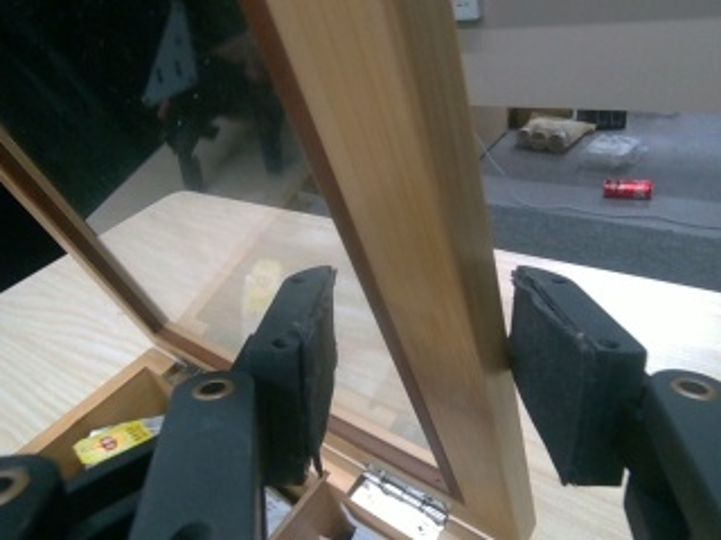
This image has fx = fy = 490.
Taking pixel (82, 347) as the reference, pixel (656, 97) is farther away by 826 millimeters.
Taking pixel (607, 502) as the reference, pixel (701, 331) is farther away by 70 millimeters.
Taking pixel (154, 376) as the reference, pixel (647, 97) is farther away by 999 millimeters.
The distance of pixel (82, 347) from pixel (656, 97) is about 1426 millimeters.
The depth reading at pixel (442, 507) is 178 millimeters.
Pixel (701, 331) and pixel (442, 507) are 238 millimeters apart.
